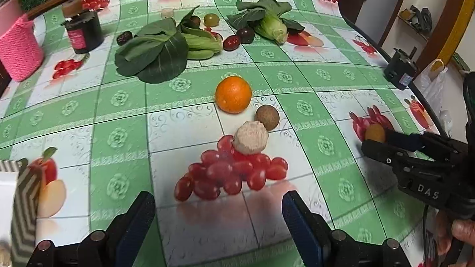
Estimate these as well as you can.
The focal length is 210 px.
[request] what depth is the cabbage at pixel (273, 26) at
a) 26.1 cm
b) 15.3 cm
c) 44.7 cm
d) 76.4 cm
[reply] a)
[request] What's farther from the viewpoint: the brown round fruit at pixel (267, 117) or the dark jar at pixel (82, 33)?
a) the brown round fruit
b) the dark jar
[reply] b)
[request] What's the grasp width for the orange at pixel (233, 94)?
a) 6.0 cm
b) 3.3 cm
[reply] b)
